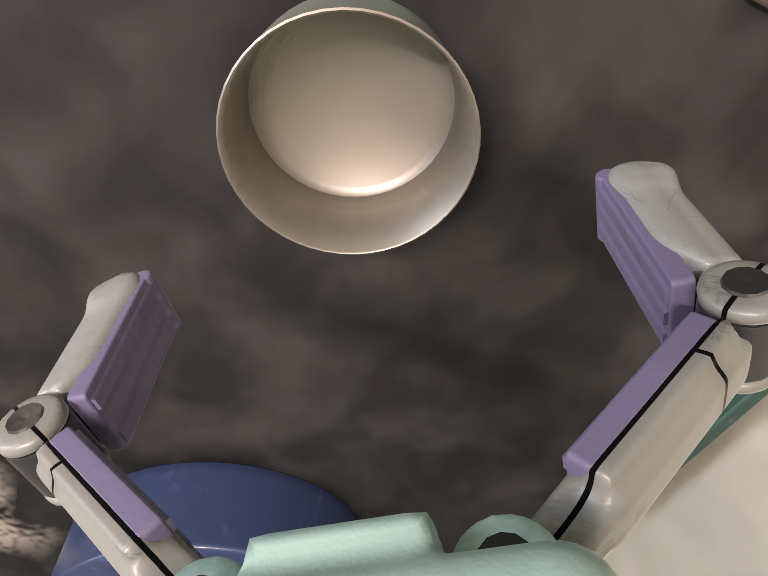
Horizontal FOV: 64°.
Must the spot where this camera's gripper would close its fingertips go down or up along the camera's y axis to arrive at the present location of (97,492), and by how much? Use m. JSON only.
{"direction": "down", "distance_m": 0.037}

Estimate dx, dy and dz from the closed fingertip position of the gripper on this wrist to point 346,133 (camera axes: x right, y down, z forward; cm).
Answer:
(-0.9, -4.2, 7.0)

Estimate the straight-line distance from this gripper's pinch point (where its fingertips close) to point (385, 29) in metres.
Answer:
0.084

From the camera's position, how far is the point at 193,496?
0.290 meters

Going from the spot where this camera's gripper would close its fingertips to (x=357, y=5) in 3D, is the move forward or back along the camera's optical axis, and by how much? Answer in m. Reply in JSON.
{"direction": "forward", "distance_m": 0.020}

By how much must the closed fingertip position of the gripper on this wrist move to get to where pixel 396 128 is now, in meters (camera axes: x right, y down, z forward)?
(0.007, -0.043, 0.069)

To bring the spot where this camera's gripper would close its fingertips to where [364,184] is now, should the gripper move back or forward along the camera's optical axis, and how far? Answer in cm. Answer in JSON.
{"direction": "forward", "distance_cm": 8.1}

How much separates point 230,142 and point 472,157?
0.069m

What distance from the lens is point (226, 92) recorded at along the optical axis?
0.159 meters

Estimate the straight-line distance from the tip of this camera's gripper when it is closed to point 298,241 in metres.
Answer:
0.063

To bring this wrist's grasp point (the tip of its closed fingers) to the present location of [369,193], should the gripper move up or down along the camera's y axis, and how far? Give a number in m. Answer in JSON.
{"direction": "up", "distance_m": 0.024}

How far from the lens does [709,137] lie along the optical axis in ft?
0.665

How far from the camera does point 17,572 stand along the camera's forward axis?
37.1cm

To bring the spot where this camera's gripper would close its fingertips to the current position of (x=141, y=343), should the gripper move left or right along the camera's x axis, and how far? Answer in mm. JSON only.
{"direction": "left", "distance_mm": 45}

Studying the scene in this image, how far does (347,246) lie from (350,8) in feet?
0.231

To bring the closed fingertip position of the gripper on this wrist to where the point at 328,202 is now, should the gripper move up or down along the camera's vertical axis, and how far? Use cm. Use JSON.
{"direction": "up", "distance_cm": 2.1}

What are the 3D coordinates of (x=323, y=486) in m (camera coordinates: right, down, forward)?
(-0.032, 0.104, 0.321)

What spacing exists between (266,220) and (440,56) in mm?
71

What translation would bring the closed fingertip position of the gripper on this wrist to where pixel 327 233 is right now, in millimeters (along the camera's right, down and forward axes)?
(-15, -9, 66)

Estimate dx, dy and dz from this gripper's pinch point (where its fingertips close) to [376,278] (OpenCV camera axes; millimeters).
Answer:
(0, 5, 108)
